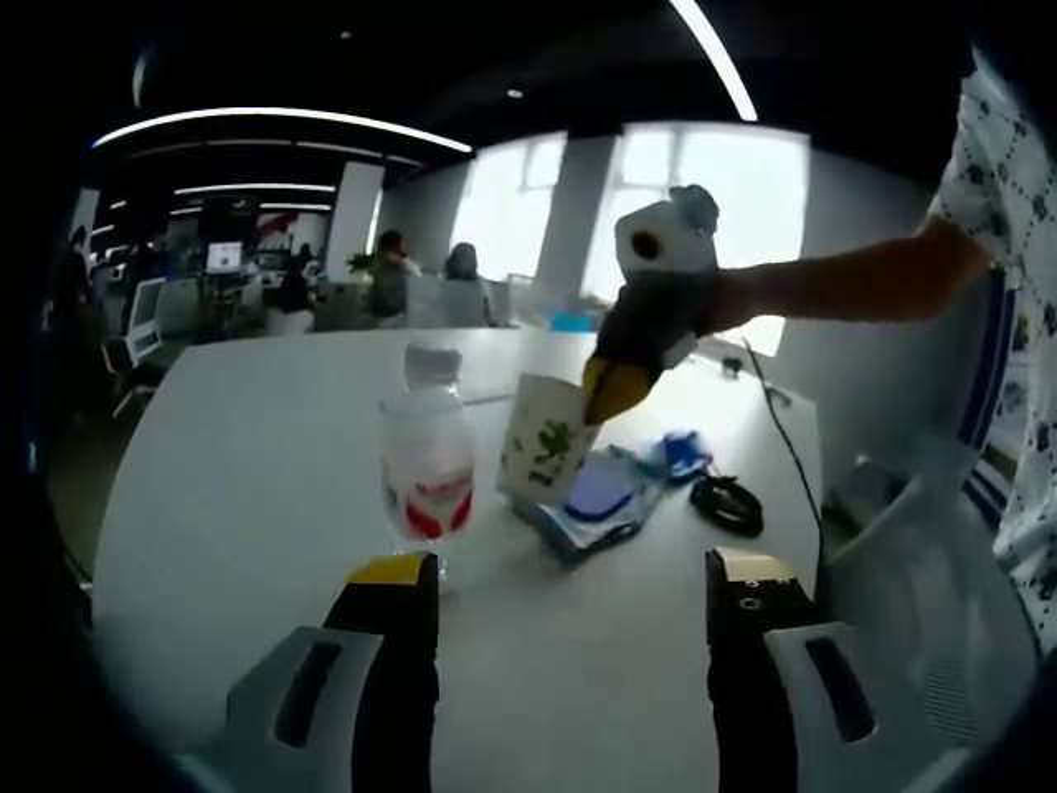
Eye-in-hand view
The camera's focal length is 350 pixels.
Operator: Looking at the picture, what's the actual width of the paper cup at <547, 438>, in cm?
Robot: Around 5.7 cm.
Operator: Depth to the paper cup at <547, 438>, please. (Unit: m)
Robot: Around 0.224 m.
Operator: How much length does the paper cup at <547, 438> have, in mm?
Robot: Around 82 mm.
